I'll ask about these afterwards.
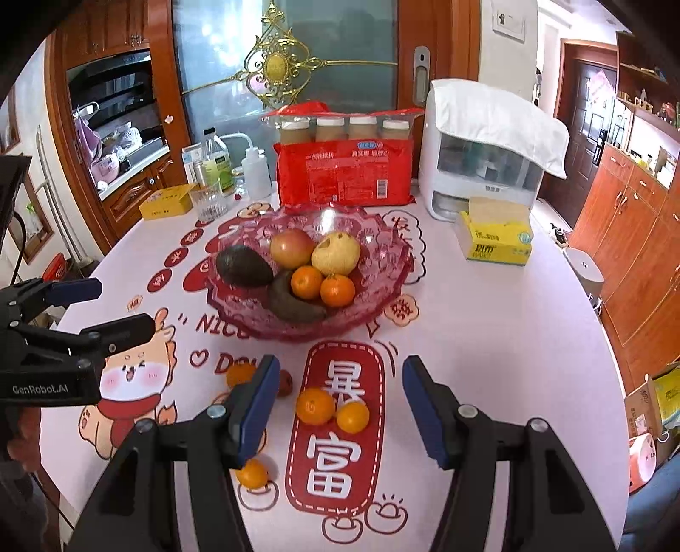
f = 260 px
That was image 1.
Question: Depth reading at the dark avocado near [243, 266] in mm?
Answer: ~311 mm

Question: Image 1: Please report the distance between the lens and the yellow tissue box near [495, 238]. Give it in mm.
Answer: ~385 mm

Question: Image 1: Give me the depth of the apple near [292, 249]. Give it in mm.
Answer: ~360 mm

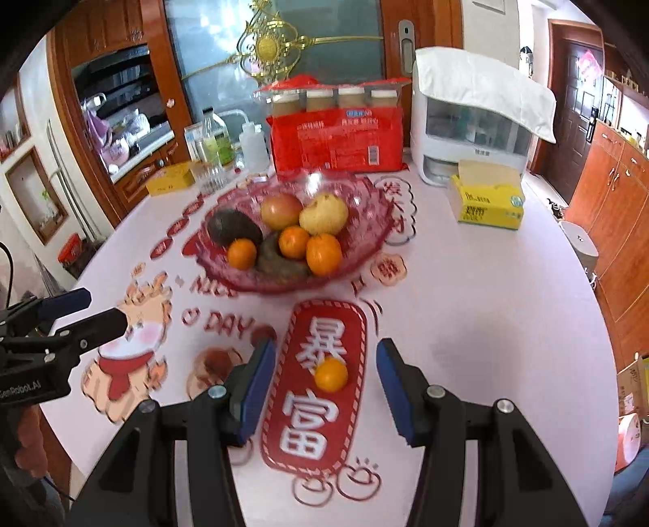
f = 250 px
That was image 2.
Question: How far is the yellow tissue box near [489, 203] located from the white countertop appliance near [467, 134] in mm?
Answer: ~145 mm

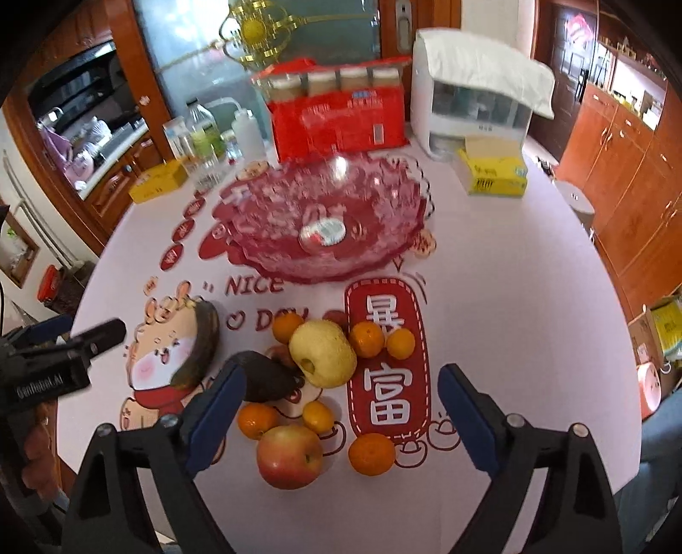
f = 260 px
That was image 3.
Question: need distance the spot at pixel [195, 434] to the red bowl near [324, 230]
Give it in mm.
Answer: ~358 mm

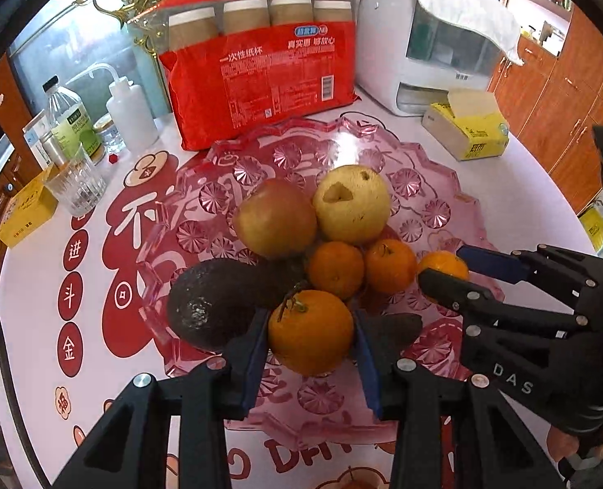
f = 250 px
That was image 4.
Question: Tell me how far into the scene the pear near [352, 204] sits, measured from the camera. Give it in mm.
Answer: ~190 mm

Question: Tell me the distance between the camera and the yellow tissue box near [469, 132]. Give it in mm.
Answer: ~279 mm

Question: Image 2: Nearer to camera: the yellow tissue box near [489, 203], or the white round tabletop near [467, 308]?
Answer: The white round tabletop

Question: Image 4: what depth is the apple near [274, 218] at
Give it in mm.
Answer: ~180 mm

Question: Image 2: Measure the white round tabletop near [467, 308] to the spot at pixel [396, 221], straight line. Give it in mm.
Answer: ~189 mm

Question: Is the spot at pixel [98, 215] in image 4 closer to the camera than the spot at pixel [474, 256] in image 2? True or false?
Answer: True

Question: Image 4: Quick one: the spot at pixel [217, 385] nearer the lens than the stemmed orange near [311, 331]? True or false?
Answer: True

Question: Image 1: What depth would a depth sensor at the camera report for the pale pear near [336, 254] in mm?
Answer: ~346 mm

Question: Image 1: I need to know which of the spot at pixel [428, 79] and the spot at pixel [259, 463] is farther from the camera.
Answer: The spot at pixel [428, 79]

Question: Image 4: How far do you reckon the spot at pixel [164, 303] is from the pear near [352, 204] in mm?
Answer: ~152 mm

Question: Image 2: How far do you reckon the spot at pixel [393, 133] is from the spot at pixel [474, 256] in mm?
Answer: ~301 mm

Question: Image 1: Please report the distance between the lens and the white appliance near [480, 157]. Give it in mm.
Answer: ~386 mm

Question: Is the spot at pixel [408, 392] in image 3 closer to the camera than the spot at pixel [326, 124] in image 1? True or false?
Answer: True

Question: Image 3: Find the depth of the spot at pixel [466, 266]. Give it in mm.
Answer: ~346 mm

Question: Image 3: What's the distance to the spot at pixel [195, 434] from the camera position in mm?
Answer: ~66 mm

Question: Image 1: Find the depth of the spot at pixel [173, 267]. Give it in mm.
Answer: ~432 mm

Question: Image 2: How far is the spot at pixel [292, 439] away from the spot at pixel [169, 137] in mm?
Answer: ~1944 mm

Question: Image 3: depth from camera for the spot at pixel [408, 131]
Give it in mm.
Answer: ~563 mm

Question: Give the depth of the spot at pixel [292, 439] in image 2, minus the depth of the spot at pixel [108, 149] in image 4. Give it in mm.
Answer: -116 mm

